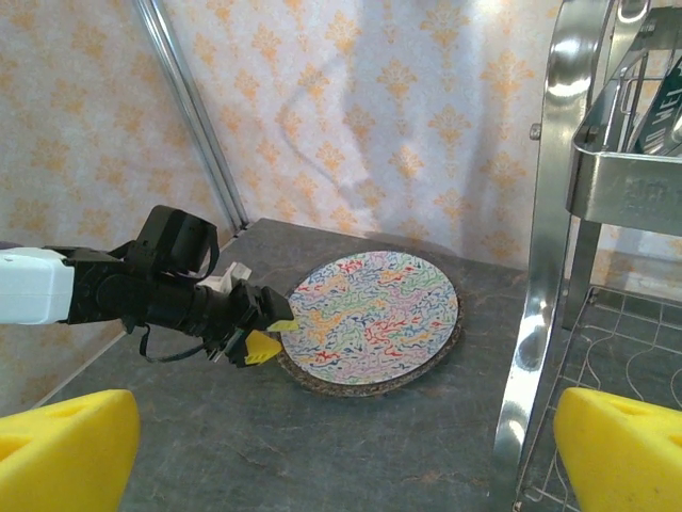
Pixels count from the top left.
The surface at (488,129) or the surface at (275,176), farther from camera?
surface at (275,176)

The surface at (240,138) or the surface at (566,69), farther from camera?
surface at (240,138)

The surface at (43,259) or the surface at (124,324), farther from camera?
surface at (124,324)

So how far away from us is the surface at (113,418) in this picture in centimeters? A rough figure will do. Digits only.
8

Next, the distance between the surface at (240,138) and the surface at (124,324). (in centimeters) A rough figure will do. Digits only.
48

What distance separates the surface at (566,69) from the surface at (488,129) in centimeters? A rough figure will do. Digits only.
37

